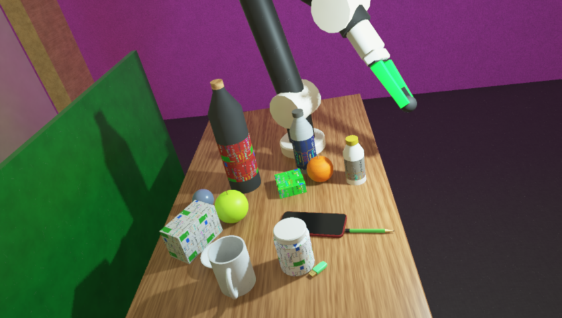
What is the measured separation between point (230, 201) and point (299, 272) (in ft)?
0.828

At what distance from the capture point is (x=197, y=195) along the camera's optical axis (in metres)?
1.029

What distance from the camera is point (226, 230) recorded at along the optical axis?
0.973m

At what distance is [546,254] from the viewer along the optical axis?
5.723 feet

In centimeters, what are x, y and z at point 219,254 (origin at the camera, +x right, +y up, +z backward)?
(-12.7, -19.6, -81.6)

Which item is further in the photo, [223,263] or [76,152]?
[76,152]

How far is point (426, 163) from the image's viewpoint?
2464 millimetres

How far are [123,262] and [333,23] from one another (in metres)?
0.890

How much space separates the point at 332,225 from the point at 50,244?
0.635m

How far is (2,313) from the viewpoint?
750mm

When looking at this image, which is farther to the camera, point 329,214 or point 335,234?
point 329,214

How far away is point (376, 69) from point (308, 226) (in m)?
0.398

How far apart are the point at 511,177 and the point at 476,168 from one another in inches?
7.44

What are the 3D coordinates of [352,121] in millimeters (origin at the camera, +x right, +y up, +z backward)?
(236, 124, -1319)

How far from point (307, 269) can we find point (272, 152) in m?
0.517

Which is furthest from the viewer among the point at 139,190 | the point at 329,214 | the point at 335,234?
the point at 139,190

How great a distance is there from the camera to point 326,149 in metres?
1.202

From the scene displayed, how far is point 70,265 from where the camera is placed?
95.0cm

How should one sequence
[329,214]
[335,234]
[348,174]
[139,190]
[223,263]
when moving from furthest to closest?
[139,190]
[348,174]
[329,214]
[335,234]
[223,263]

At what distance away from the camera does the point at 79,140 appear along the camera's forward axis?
104.8 centimetres

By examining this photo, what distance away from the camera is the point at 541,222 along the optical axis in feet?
6.234

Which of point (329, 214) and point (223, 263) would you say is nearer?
point (223, 263)

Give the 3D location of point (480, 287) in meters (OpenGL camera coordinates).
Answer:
(0.832, -0.538, -1.666)
